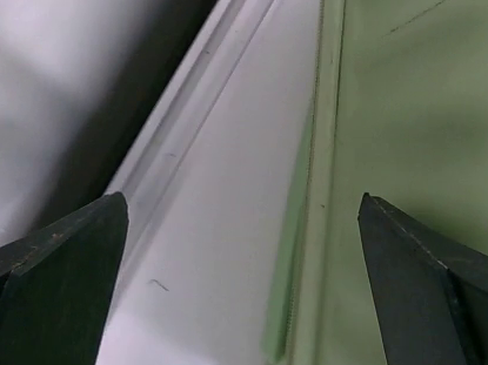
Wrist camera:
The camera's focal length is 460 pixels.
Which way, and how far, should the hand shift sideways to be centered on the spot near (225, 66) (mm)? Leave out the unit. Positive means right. -21
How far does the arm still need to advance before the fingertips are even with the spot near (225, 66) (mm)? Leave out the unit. 196
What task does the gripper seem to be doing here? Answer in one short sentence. It seems to be handling or getting ready to grasp a piece of fabric.
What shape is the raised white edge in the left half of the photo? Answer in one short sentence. It is a long, narrow, mostly straight strip that runs diagonally.
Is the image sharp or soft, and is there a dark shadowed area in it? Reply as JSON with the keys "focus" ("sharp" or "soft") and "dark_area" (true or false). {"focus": "soft", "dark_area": true}
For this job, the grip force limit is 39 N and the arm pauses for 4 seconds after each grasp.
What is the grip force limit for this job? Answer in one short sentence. The grip force limit is 39 N.
